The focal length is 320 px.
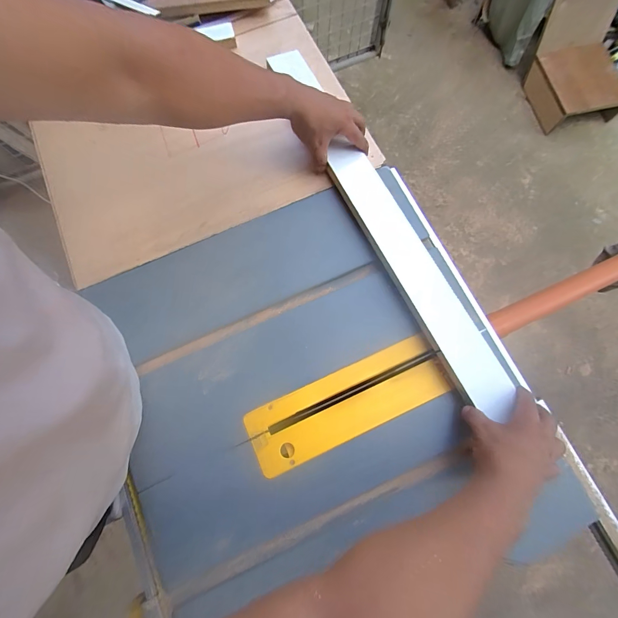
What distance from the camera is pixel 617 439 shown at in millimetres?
1298

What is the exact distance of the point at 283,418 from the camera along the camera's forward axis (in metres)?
0.476

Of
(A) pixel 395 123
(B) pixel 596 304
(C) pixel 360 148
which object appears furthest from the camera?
(A) pixel 395 123

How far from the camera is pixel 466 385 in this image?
445 millimetres

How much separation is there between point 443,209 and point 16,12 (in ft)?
5.149

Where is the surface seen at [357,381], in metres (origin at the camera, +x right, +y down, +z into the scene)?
(0.074, 0.108, 0.486)

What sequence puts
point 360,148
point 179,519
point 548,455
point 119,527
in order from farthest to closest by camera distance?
point 119,527 > point 360,148 > point 179,519 > point 548,455

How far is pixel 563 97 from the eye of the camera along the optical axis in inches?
58.70

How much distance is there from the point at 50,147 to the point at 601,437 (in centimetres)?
195.3

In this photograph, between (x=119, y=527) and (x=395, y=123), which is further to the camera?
(x=395, y=123)

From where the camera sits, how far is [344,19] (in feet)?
4.675

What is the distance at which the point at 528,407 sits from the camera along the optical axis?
415 mm

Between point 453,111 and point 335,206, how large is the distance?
1550 millimetres

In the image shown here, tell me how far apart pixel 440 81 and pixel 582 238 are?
1071 millimetres

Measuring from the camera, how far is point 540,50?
5.152ft

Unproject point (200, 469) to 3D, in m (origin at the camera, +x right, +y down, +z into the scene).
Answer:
(-0.153, 0.228, 0.459)

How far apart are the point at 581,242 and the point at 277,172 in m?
1.570

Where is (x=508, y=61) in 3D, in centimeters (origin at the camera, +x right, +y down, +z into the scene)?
(103.7, -128.6, 168.3)

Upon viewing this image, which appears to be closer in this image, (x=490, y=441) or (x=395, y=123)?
(x=490, y=441)

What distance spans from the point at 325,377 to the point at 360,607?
28.2cm

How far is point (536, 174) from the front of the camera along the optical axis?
1541mm

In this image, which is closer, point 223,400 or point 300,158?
point 223,400

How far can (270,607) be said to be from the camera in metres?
0.224
